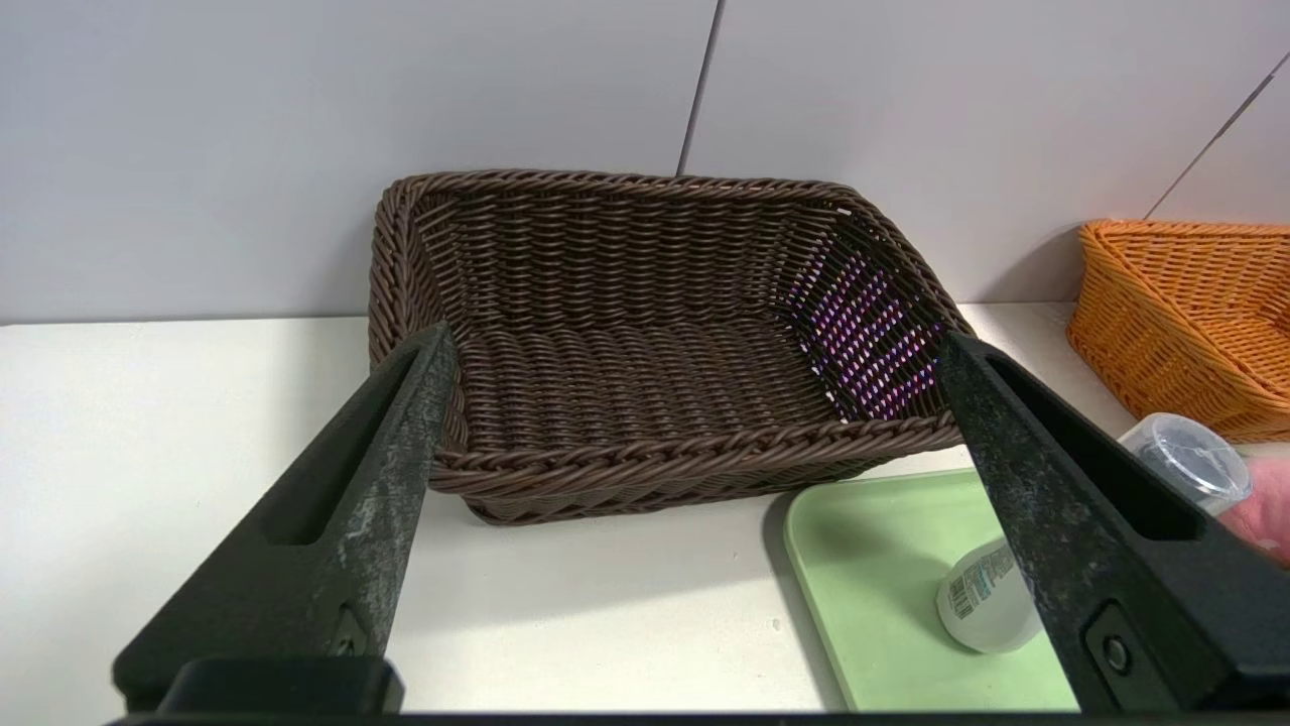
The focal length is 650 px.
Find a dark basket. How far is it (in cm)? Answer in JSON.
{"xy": [645, 333], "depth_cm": 43.4}
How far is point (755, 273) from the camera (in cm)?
44.2
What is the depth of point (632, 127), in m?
0.36
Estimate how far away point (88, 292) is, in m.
0.36
